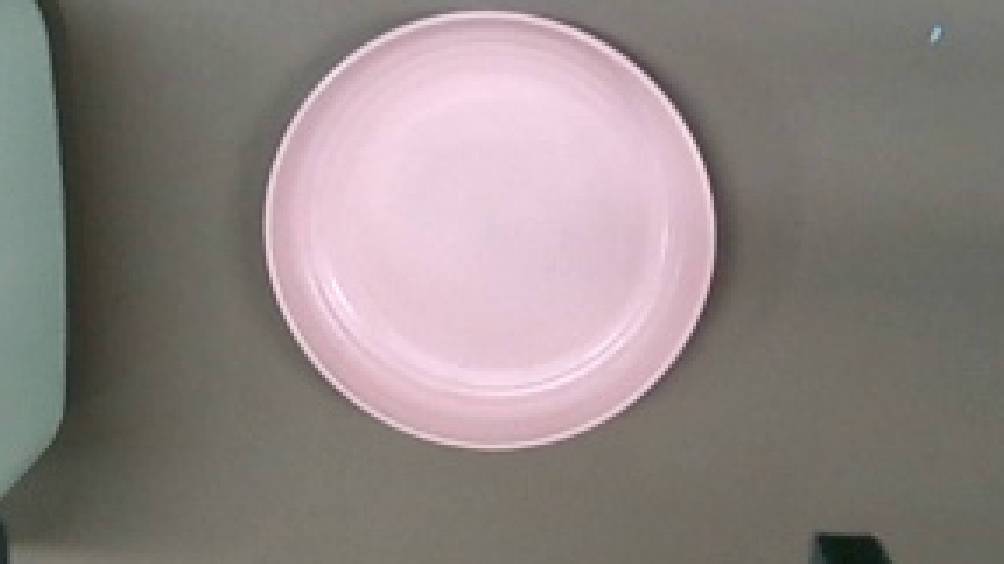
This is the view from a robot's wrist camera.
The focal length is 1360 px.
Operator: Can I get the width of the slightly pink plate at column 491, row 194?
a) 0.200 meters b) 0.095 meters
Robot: a
